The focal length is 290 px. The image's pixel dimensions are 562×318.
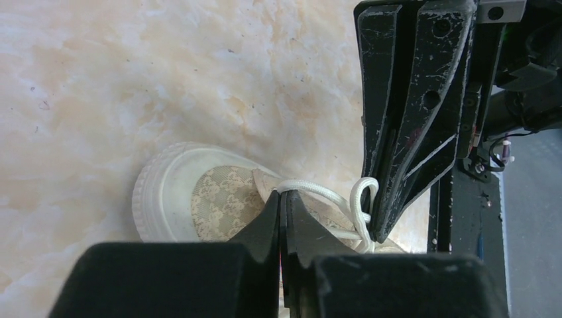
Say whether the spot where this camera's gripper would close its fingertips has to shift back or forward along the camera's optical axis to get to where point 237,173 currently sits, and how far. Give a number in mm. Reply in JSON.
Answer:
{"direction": "forward", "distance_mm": 52}

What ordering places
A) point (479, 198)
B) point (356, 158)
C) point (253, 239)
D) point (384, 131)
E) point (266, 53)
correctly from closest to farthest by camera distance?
point (253, 239) < point (384, 131) < point (266, 53) < point (356, 158) < point (479, 198)

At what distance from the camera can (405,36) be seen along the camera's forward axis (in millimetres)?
145

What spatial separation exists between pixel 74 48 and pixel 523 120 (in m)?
0.516

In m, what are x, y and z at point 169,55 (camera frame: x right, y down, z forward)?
(-0.102, -0.091, 0.250)

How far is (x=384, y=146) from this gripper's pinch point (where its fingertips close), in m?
0.061

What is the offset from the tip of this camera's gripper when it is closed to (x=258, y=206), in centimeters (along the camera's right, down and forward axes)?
(-2.0, 1.7, 6.8)

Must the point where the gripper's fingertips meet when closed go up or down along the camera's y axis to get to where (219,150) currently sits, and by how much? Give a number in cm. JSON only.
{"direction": "up", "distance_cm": 2.6}

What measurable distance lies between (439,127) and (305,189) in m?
0.094

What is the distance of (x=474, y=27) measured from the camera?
14.0 centimetres

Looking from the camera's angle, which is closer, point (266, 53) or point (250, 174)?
point (250, 174)

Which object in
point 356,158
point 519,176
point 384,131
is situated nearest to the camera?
point 384,131

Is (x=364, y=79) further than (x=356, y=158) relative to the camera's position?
No

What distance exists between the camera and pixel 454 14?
0.405 feet

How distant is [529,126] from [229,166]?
0.415m

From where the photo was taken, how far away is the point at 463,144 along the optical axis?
0.177m

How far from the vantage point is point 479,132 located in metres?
0.176

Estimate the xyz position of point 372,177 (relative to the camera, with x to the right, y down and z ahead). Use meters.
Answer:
(0.047, 0.010, 0.156)

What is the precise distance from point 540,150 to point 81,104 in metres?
0.764

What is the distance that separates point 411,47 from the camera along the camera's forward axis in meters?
0.144

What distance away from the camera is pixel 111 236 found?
7.68 inches

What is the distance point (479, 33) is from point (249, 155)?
0.615 ft

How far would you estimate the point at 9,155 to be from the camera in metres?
0.180

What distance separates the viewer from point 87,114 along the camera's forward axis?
208 millimetres

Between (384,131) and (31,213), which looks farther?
(31,213)

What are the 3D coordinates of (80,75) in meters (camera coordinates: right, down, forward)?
(-0.153, -0.063, 0.212)

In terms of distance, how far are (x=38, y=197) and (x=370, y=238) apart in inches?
8.17
